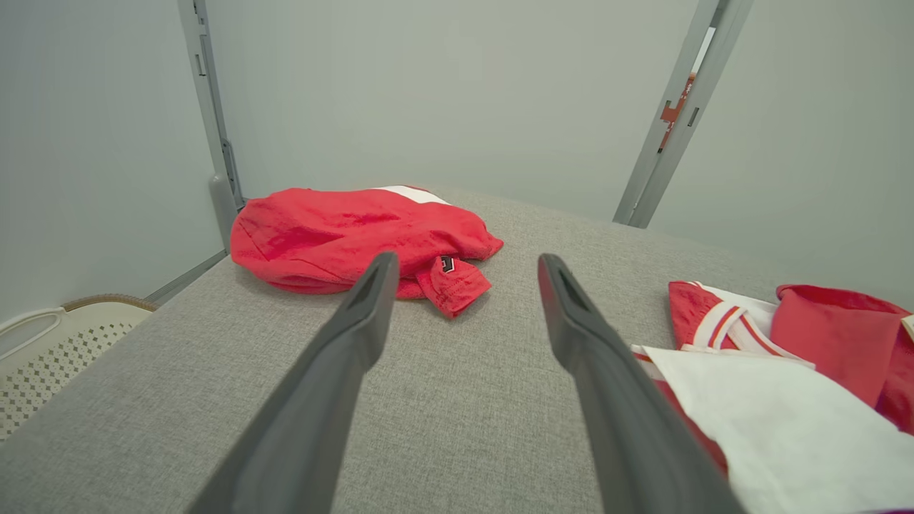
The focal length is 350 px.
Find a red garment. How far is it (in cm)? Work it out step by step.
Location: (312, 234)
Endpoints: (234, 223), (461, 260)
Span in pixels = √((461 - 234)² + (260 - 223)²) = 230 px
Physical span ≈ 19.4 cm
Distance from the camera = focal length · physical span / span in pixels = 350 · 19.4 / 230 = 29.5 cm
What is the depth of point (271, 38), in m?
0.72
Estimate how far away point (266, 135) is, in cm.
83.4
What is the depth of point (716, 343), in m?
0.25
